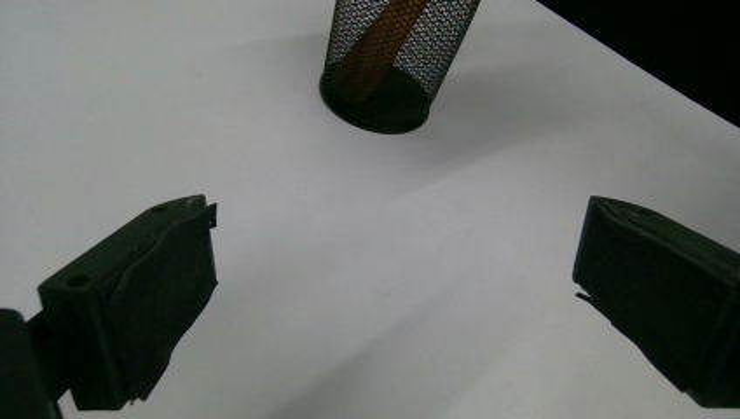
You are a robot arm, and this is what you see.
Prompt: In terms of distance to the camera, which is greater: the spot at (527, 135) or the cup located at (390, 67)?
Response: I'd go with the spot at (527, 135).

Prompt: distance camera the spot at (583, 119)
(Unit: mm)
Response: Its depth is about 342 mm.

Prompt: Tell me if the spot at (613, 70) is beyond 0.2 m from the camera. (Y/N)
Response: Y.

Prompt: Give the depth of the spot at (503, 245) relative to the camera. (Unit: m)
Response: About 0.222 m.

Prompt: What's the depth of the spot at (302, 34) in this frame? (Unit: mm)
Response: Its depth is about 312 mm.

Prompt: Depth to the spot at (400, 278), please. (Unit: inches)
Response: Roughly 7.5 in from the viewpoint.

